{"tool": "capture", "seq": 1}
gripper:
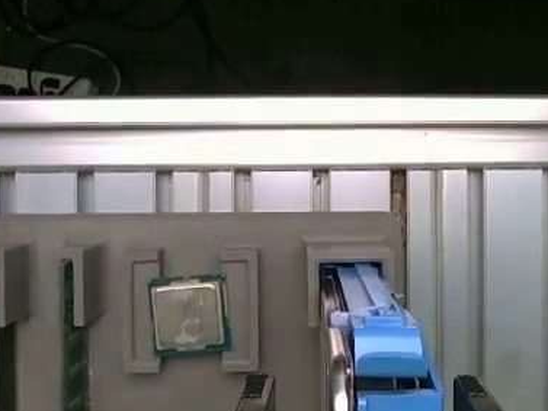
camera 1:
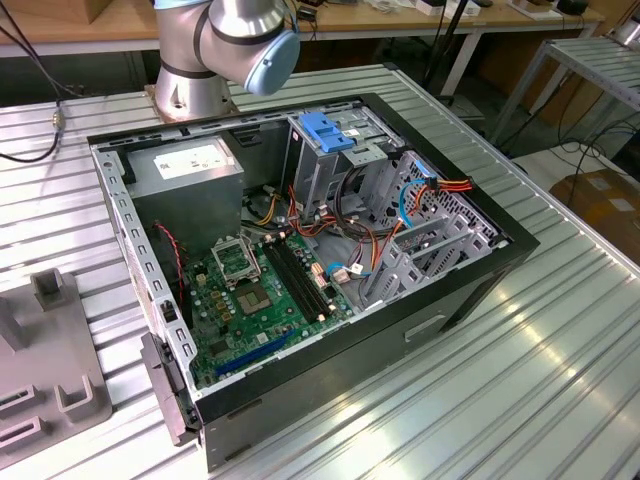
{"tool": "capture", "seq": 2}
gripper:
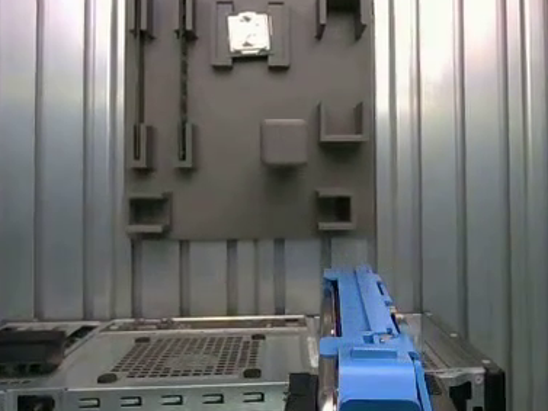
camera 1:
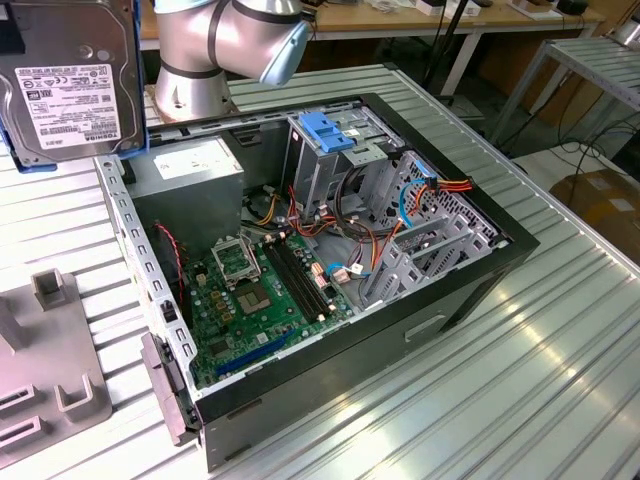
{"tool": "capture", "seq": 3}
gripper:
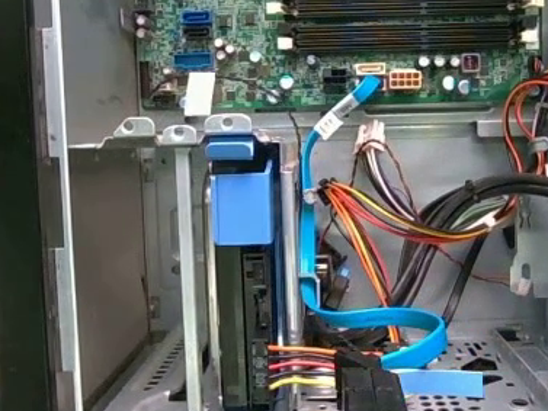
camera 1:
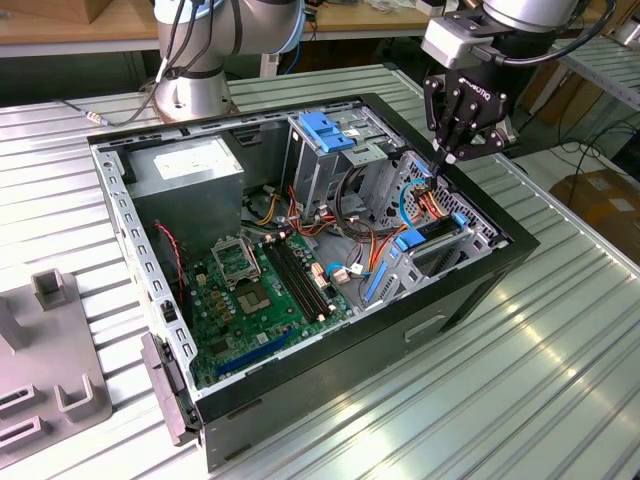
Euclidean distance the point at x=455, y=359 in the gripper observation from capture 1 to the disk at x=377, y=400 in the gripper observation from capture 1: 6.9 inches
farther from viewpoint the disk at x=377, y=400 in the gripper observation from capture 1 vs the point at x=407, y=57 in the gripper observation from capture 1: the point at x=407, y=57 in the gripper observation from capture 1
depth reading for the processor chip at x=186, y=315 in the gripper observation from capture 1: 11.1 inches
